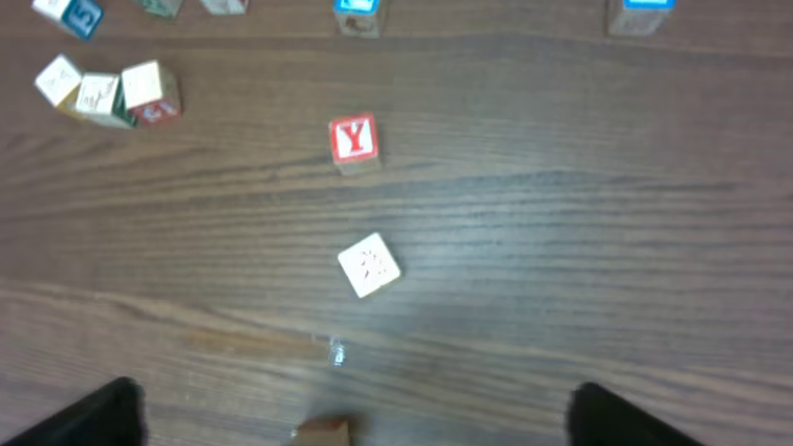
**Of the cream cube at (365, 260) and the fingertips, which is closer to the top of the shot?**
The cream cube at (365, 260) is nearer the top of the shot than the fingertips.

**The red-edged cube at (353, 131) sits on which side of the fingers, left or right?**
Easy: left.

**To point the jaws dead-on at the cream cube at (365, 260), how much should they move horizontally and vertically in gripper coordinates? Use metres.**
The gripper should go 0.002 metres to the left and 0.064 metres down.

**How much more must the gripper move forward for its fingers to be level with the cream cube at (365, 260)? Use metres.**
Around 0.186 metres to go.

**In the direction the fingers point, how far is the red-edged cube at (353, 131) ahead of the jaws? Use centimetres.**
Approx. 23.3 centimetres.

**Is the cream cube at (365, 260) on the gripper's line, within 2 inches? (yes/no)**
No

